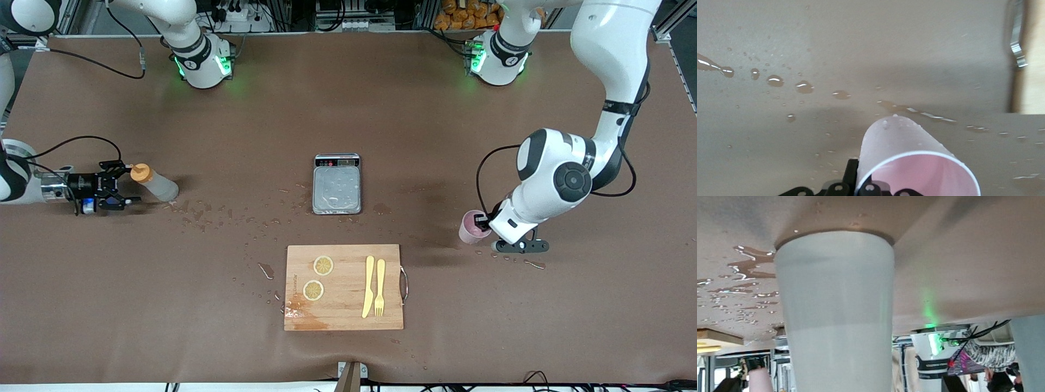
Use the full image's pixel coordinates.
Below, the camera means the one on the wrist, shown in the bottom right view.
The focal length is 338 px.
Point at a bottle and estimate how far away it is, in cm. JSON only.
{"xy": [838, 344], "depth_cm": 16.4}
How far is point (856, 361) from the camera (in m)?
0.16
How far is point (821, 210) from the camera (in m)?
0.15
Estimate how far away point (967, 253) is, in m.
0.24
